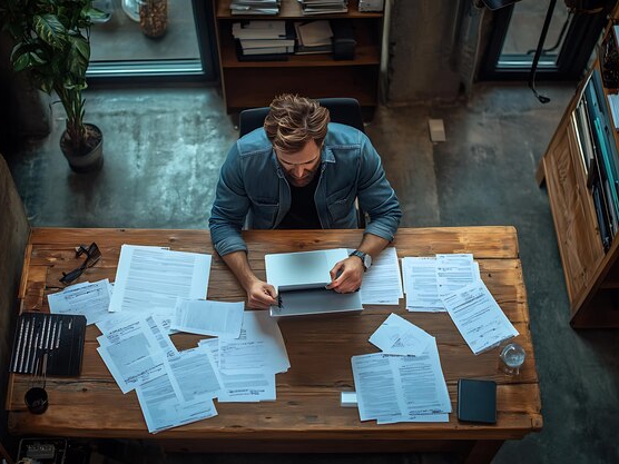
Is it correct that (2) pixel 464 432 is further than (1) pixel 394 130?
No

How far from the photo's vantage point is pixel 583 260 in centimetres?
331

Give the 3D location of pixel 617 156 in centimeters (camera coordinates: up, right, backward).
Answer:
(30, 122, -290)

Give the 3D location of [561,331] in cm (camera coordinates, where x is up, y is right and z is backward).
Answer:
(-46, 117, -341)

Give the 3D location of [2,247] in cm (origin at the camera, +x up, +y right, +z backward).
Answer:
(-6, -114, -269)

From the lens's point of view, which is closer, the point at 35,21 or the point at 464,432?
the point at 464,432

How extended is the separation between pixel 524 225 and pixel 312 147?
178 centimetres

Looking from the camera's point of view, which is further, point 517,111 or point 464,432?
point 517,111

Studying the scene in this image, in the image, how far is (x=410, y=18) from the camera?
3.73 m

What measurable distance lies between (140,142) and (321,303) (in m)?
2.02

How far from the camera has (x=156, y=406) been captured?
2.30 meters

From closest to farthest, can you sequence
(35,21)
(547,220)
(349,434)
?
1. (349,434)
2. (35,21)
3. (547,220)

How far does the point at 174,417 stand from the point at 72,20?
1854 millimetres

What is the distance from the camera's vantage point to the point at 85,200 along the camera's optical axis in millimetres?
3835

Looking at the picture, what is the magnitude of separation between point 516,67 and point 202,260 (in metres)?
2.49

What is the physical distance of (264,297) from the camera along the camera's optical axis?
243 cm

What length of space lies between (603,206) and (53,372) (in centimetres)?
225

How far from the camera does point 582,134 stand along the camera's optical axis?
10.7 feet

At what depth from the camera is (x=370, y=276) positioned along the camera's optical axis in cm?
257

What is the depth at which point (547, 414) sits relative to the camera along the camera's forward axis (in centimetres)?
318

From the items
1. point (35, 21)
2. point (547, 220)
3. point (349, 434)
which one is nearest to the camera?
point (349, 434)

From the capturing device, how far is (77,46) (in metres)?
3.20

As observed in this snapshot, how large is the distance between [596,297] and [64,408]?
7.84 feet
